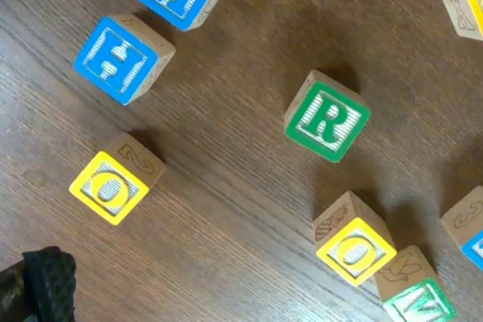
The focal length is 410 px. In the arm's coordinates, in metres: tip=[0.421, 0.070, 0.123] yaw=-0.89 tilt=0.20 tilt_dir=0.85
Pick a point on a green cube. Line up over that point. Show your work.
Green cube: at (328, 115)
Spot straight below the gripper: (282, 123)
Gap right in the picture ~ 0.021 m
Gap up in the picture ~ 0.013 m
Picture right, in the arm's axes = (cos(yaw), sin(yaw)) = (cos(-0.89), sin(-0.89)) = (0.629, -0.777)
Picture up, in the arm's axes = (-sin(yaw), cos(yaw)) = (0.777, 0.629)
Move = gap right * picture right + gap up * picture up = 0.021 * (0.629, -0.777) + 0.013 * (0.777, 0.629) = (0.023, -0.008) m
Goal = tip + move = (0.421, 0.070) + (0.023, -0.008) = (0.444, 0.062) m
Length of the move = sqrt(0.023**2 + (-0.008)**2) = 0.024 m
Lined up before the move (within 0.02 m)? 0.024 >= 0.02, so no
